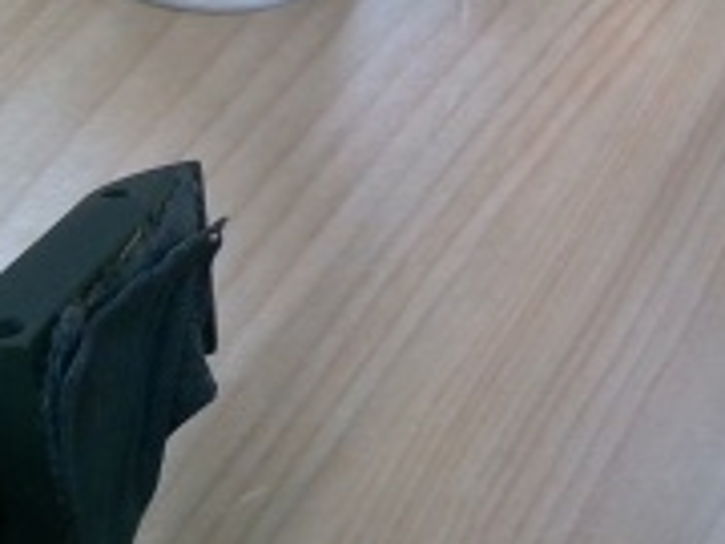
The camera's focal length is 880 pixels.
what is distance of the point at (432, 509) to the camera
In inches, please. roughly 5.7 inches
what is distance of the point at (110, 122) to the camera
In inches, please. roughly 6.0 inches
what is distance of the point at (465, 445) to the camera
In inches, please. roughly 5.8 inches
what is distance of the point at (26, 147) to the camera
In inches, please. roughly 5.9 inches
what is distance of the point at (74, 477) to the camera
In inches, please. roughly 2.9 inches
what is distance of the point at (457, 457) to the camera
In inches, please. roughly 5.8 inches
